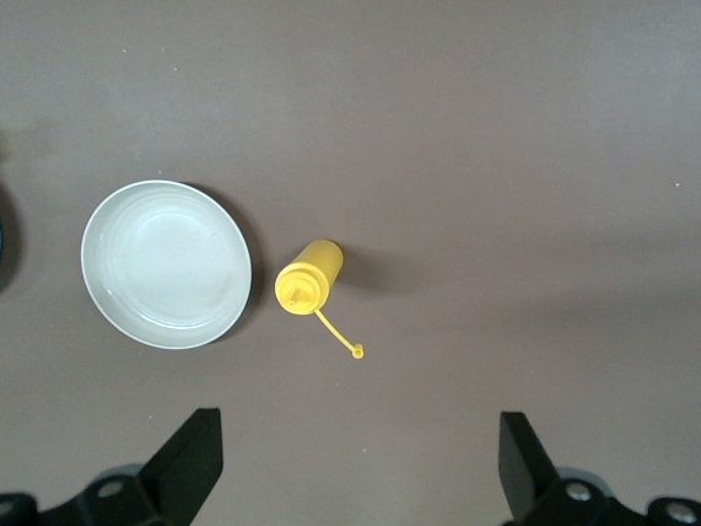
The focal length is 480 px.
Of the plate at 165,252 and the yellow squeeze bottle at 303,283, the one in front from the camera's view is the yellow squeeze bottle.
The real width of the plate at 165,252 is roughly 195 mm.
